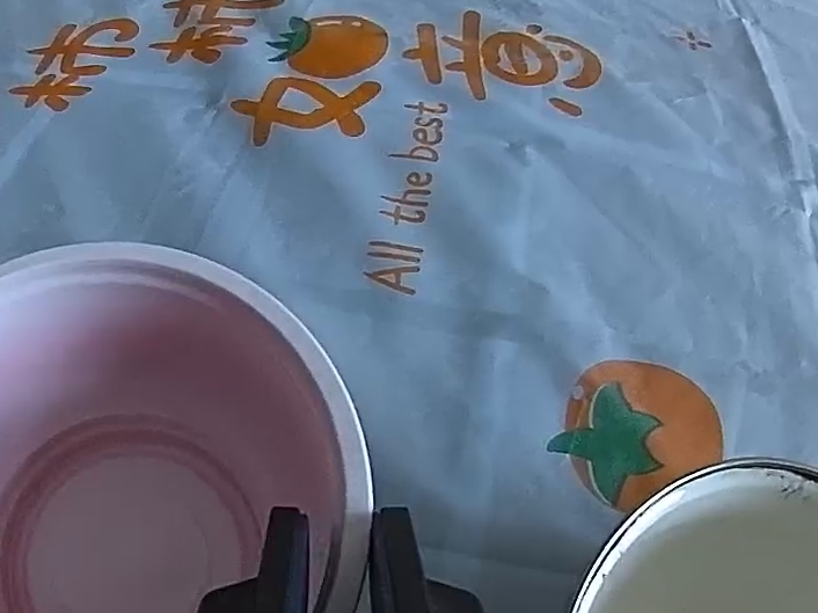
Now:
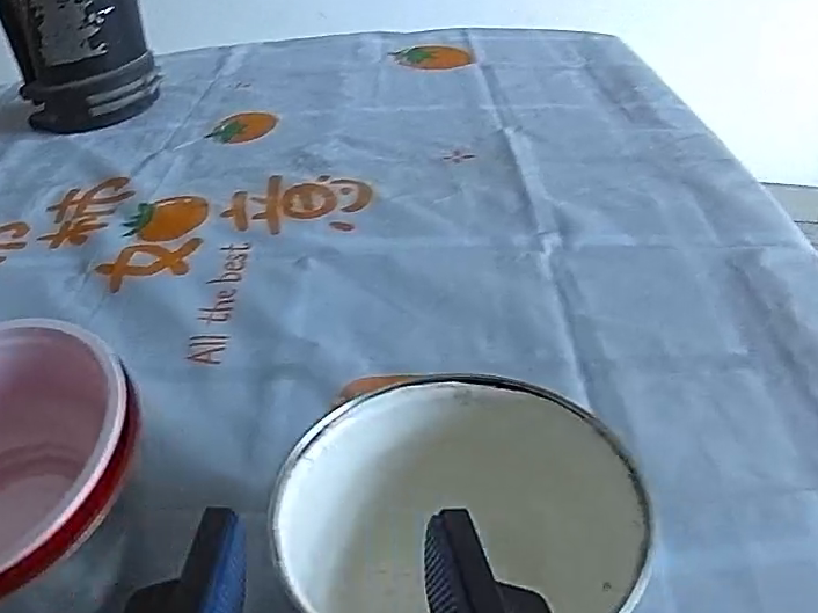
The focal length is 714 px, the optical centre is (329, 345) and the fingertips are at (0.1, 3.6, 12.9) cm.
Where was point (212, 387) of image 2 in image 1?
[400, 330]
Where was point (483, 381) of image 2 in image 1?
[814, 474]
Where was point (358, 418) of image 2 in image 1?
[677, 499]
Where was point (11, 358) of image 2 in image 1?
[114, 301]
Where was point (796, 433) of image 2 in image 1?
out of view
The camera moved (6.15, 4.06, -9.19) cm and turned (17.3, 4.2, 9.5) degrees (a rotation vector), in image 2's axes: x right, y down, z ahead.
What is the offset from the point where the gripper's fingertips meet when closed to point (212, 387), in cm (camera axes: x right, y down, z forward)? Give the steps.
Match in image 1: (400, 330)
Lens distortion: small
With the camera's turn undone = (400, 330) rotated by (-17.3, -4.2, -9.5) degrees = (364, 542)
Disparity in y = 542 - 387 = 155 px
Pixels from centre = 542 - 345 = 197 px
Depth = (focal length · move down - pixels from centre · move ahead) / disparity = (714 · 4.06 - 197 · (-9.19)) / 155 = (2898.84 - (-1810.43)) / 155 = 4709.27 / 155 = 30.4 cm
Right of the camera = (x - centre x) · depth / focal length = (212 - 329) · 30.4 / 714 = -5.0 cm
Down from the camera = (y - centre y) · depth / focal length = (387 - 345) · 30.4 / 714 = 1.8 cm
Offset = (right, down, depth) - fingertips = (-5.0, 1.8, 30.4) - (0.1, 3.6, 12.9) = (-5.1, -1.8, 17.5) cm
Is that point where the fingertips would close? no
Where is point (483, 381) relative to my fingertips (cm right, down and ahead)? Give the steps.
Match in image 1: (814, 474)
Lens distortion: too large to triangulate
Depth ≈ 22.3 cm
Right of the camera = (x - centre x) · depth / focal length = (483 - 329) · 22.3 / 714 = 4.8 cm
Down from the camera = (y - centre y) · depth / focal length = (381 - 345) · 22.3 / 714 = 1.1 cm
Offset = (right, down, depth) - fingertips = (4.8, 1.1, 22.3) - (0.1, 3.6, 12.9) = (4.7, -2.5, 9.4) cm
Is that point where the fingertips would close? no
